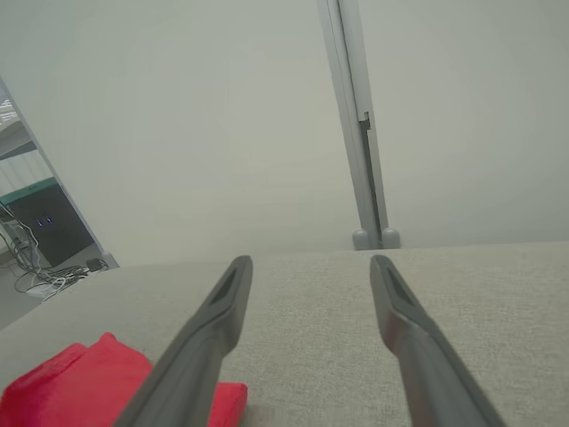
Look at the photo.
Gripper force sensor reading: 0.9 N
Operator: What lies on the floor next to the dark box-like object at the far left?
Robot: A tangle of cables
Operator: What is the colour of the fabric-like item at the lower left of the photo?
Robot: Red
Operator: Let me know the depth of the garment at (75, 385). A rough figure will do. Write numbers in words.
Robot: twenty-five centimetres
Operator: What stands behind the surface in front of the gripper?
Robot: Pale, plain panels
Operator: Quick one: the point at (251, 338) nearer the lens than the point at (354, 227)?
Robot: yes
Operator: What distance is there between the point at (53, 161) and the garment at (75, 385)? A rough figure will do. Write numbers in words.
Robot: one hundred five centimetres
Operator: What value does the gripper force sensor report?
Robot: The gripper force sensor reports 0.9 N.
